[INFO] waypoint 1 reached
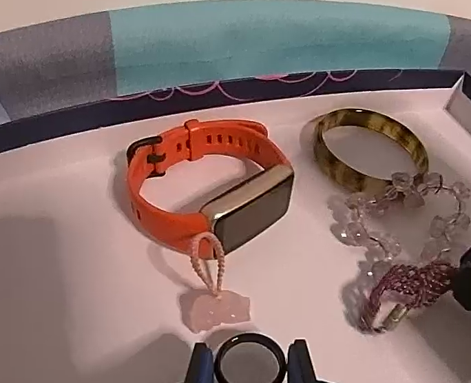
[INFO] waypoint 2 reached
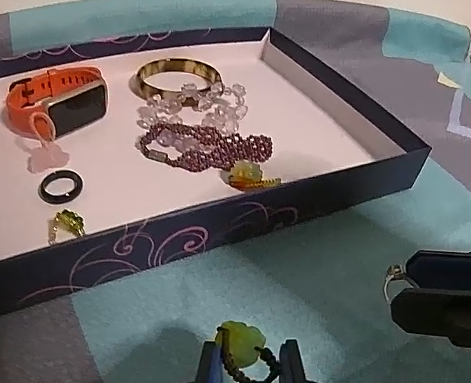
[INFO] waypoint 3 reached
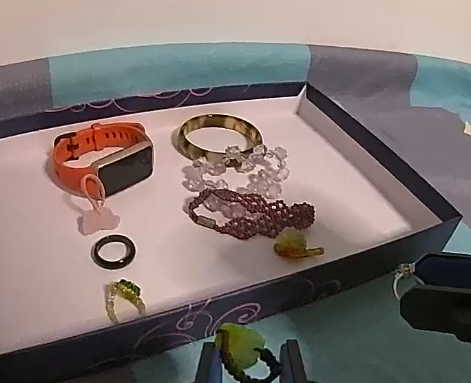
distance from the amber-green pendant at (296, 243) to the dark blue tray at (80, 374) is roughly 13.1 cm
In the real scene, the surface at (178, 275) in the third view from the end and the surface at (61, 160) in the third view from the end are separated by 7.9 cm, point to point.
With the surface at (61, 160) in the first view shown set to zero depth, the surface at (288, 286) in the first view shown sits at -2.8 cm.
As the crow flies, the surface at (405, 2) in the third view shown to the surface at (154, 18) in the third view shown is 30.1 cm.
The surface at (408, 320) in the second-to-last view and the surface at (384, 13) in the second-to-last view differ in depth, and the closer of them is the surface at (408, 320) in the second-to-last view.
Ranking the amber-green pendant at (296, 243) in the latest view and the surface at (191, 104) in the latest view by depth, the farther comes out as the surface at (191, 104) in the latest view.
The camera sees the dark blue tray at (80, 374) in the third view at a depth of 15.6 cm.
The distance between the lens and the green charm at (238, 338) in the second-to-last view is 12.1 cm.
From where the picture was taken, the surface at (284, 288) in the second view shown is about 17.7 cm away.
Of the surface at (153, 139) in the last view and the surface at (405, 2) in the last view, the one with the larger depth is the surface at (405, 2) in the last view.
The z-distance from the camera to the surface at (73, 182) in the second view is 20.6 cm.
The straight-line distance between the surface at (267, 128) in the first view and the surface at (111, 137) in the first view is 7.6 cm.
